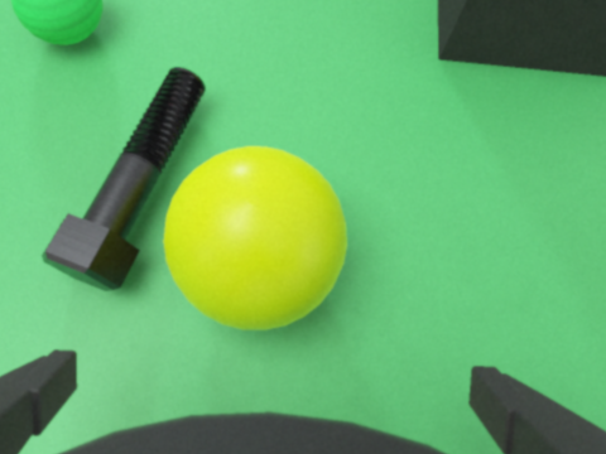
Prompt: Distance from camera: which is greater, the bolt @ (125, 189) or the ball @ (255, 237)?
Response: the bolt

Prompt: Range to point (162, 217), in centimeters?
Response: approximately 22.0 cm

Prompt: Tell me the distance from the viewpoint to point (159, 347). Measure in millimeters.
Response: approximately 200 mm

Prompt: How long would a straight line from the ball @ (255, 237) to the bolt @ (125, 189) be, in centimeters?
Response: approximately 7.6 cm

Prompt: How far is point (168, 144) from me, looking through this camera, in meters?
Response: approximately 0.214 m

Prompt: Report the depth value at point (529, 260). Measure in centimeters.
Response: approximately 22.5 cm

